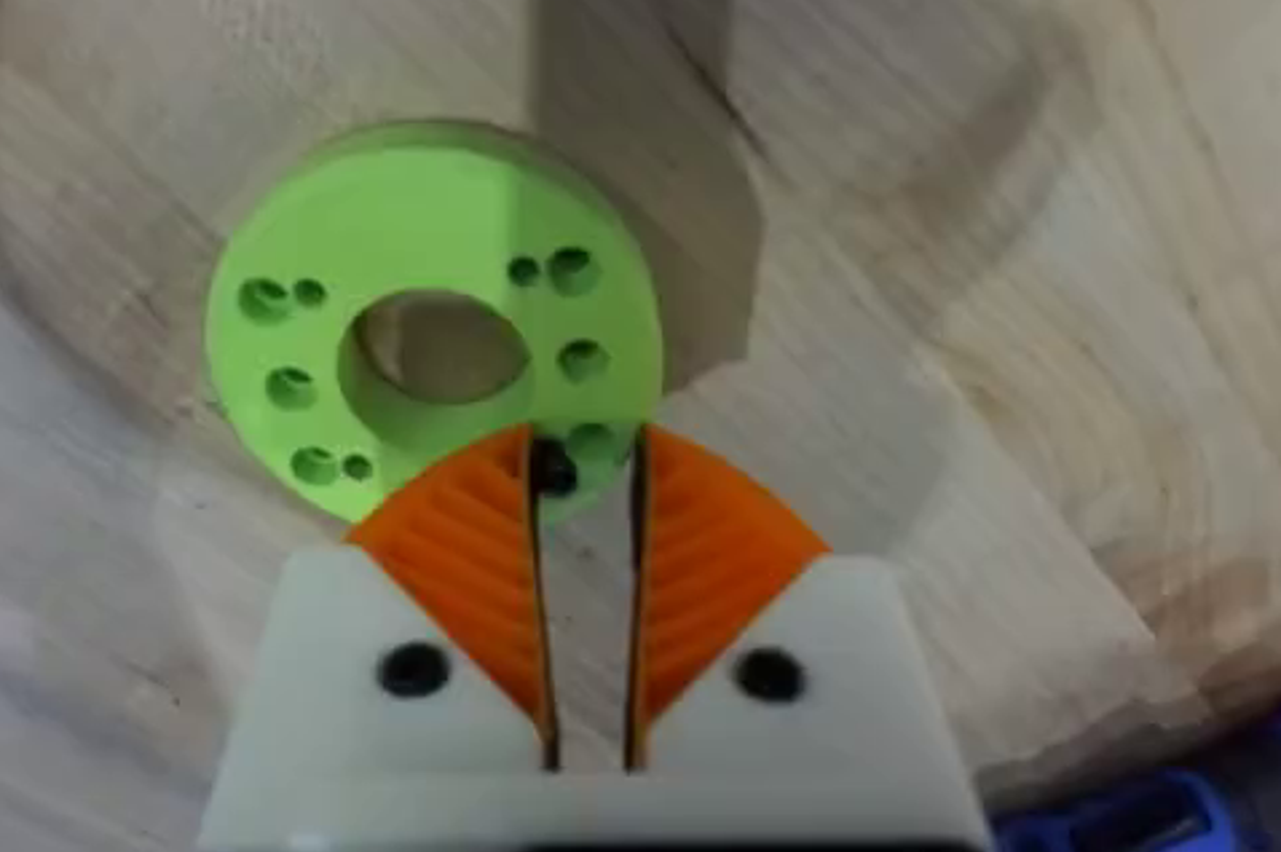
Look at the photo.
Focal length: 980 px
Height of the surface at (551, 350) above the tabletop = 2.1 cm
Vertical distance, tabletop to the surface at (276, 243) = 2.0 cm
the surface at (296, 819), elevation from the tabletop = 13.0 cm
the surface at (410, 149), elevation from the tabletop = 1.7 cm
